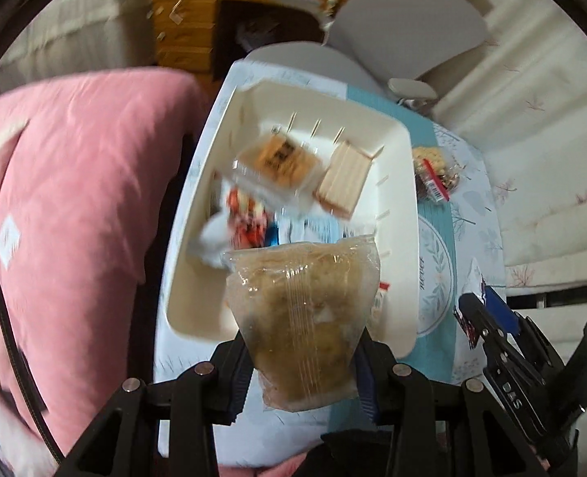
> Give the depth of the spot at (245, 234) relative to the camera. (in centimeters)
The depth is 25.8 cm.
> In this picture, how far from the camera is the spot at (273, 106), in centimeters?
Maybe 33.1 cm.
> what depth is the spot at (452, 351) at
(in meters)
It's 0.337 m away.
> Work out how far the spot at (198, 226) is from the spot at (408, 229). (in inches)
About 9.3 in.
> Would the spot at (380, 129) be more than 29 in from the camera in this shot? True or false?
False.
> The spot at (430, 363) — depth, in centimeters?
I'd estimate 32.1 cm.
